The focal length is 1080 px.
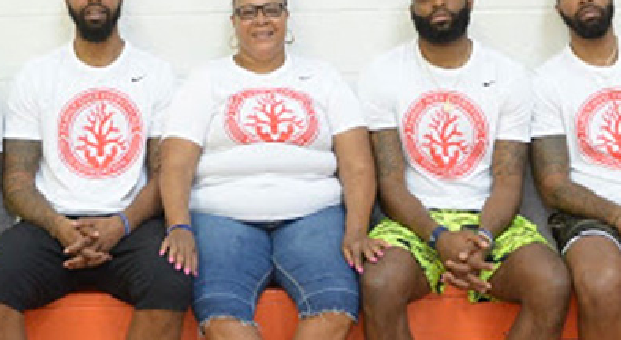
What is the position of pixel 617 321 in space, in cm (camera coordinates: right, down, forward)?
(76, 38, 268)

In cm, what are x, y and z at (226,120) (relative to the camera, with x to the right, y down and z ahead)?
(-23, -13, 295)

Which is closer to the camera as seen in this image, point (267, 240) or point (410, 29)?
point (267, 240)

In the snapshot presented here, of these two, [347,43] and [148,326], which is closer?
[148,326]

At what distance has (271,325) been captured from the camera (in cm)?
276

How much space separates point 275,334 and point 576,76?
3.91 feet

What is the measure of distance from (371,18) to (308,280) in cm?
102

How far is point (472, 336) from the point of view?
9.28 feet

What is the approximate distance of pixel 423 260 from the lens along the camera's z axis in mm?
2829

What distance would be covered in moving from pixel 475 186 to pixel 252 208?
646 millimetres

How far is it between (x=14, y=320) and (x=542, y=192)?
1.50 meters

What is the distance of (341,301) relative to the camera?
267 centimetres

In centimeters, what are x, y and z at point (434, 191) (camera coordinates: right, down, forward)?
(35, 6, 306)

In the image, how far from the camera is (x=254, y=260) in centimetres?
278

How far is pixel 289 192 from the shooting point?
290 cm

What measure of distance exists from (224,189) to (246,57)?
0.39 m

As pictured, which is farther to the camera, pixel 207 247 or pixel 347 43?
pixel 347 43

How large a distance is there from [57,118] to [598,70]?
5.13 ft

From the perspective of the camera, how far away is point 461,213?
301 centimetres

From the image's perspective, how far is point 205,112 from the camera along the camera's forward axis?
296cm

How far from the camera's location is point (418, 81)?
3145mm
